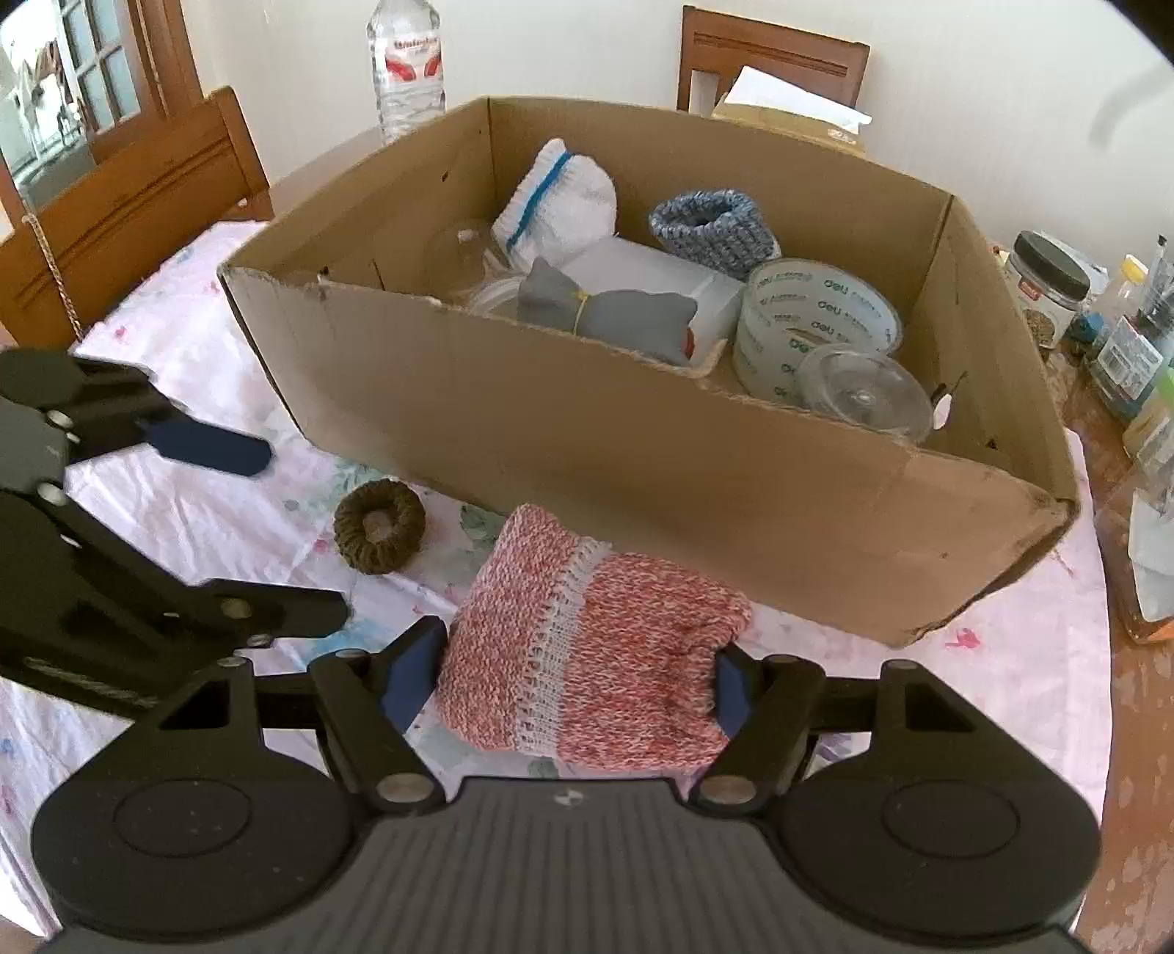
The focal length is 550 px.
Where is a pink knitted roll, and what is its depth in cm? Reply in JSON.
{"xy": [580, 650], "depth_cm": 12.0}
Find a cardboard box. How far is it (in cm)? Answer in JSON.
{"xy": [862, 531], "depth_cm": 13.6}
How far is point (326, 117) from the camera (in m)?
1.246
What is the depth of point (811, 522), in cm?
14.2
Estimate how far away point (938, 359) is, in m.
0.221
